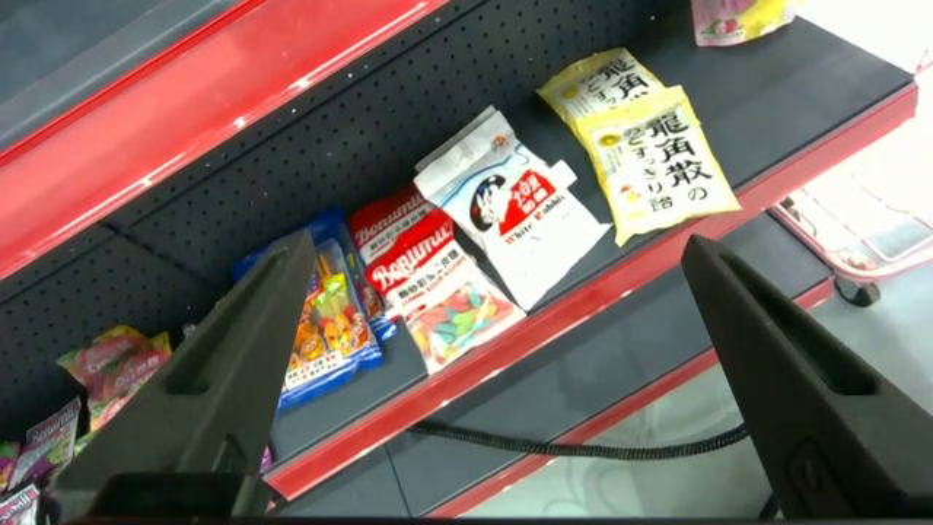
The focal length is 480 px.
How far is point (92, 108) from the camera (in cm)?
19.4
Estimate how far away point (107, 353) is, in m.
0.695
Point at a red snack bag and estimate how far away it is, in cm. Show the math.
Position in the image: (426, 276)
Edge pixels: (399, 235), (477, 344)
Size in pixels = sqrt((477 - 399)**2 + (344 - 235)**2) = 134 px
True size ~ 16.4 cm
Depth = focal length * true size / size in pixels = 480 * 16.4 / 134 = 58.7 cm
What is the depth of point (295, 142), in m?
0.589
